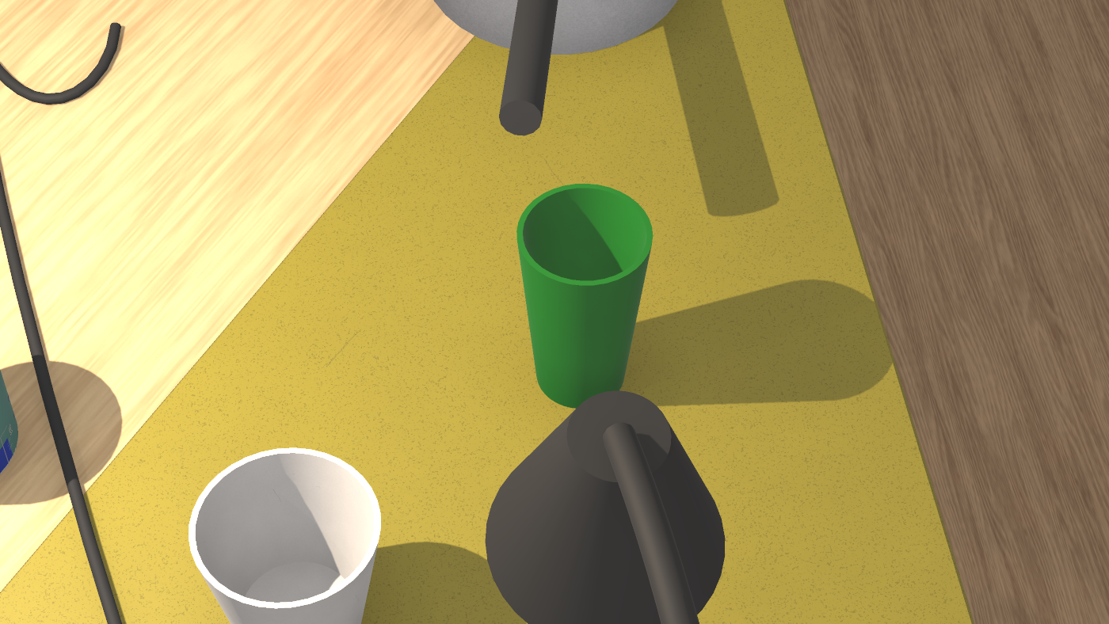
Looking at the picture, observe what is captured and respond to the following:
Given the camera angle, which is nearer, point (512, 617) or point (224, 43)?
point (512, 617)

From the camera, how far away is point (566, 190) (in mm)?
1048

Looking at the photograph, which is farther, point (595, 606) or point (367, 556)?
point (367, 556)

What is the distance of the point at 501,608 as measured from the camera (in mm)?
1024

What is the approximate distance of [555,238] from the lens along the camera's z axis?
106.8cm

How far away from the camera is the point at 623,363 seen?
42.72 inches

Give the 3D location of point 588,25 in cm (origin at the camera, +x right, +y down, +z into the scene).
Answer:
(2.0, -17.0, 125.2)

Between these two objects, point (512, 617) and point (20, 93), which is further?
point (20, 93)

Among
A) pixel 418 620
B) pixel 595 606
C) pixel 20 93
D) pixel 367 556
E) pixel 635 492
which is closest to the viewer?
pixel 635 492

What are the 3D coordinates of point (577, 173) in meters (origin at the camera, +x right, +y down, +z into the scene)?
(0.013, -0.079, 1.207)

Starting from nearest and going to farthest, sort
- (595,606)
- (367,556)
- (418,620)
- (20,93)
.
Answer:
(595,606), (367,556), (418,620), (20,93)

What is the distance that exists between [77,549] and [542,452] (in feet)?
1.039

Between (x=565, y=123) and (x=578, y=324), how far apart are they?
0.228 meters

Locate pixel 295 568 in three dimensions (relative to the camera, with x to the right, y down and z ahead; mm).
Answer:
(-127, 125, 1032)

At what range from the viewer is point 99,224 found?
3.866 ft

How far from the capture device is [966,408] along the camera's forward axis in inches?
89.05

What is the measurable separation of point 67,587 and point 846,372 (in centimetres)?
41.4

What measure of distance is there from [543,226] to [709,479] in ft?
0.505

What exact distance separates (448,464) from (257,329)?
5.39 inches

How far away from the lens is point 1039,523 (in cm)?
216.9

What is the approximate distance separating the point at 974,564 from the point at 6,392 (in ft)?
4.270

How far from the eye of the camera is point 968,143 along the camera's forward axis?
2512 millimetres

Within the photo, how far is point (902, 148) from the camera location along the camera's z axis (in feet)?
8.220
